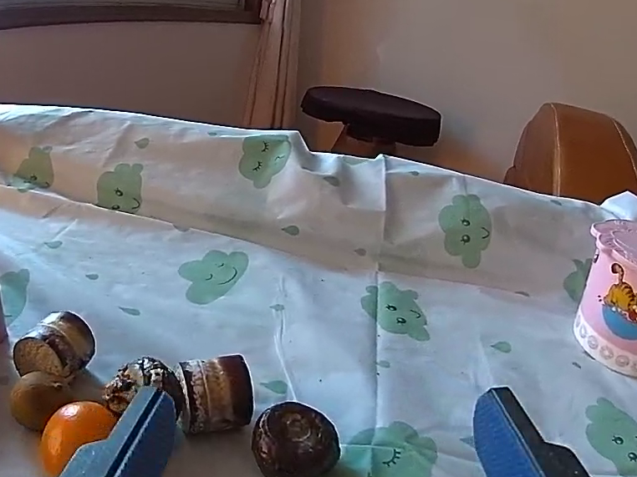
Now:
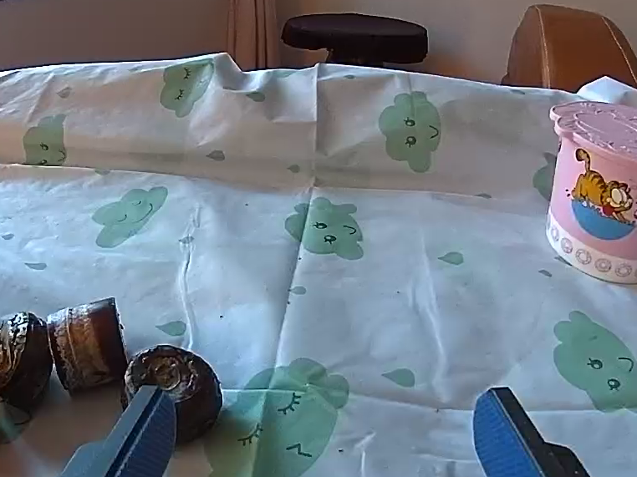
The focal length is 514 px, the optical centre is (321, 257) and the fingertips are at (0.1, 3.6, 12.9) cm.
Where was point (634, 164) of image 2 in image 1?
out of view
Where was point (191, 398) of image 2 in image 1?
[321, 448]
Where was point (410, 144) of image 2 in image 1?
[464, 242]
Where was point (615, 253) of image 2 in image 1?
[633, 351]
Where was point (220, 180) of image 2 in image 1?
[292, 253]
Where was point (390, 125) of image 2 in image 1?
[449, 223]
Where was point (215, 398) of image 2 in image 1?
[336, 450]
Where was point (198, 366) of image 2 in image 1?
[324, 422]
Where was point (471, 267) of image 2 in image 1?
[518, 356]
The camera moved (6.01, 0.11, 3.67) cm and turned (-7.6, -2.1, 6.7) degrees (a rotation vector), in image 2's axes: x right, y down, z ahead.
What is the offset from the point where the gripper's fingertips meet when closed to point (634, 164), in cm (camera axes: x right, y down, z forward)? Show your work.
Match in image 1: out of view, so can't triangulate
Estimated depth ~ 22.6 cm
Right of the camera ~ 16.1 cm
Down from the camera ~ -4.8 cm
Offset = (right, down, depth) - fingertips = (16.1, -4.8, 22.6) - (0.1, 3.6, 12.9) = (16.0, -8.4, 9.7) cm
If I closed now, would that point be between the fingertips? no
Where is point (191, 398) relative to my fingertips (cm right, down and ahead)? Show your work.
Match in image 1: (321, 448)
Lens distortion: small
Without the rotation = (321, 448) rotated by (7.6, 2.1, -6.7) degrees = (357, 372)
Parallax in x = 357 - 191 = 166 px
Pixels from centre = 357 - 321 = 36 px
Depth = (focal length * move right - pixels from centre * move ahead) / parallax = (514 * 6.01 - 36 * 3.67) / 166 = (3089.14 - 132.12) / 166 = 2957.02 / 166 = 17.8 cm
Right of the camera ~ -4.8 cm
Down from the camera ~ 5.1 cm
Offset = (right, down, depth) - fingertips = (-4.8, 5.1, 17.8) - (0.1, 3.6, 12.9) = (-4.9, 1.5, 4.9) cm
If I closed now, would that point be between the fingertips? no
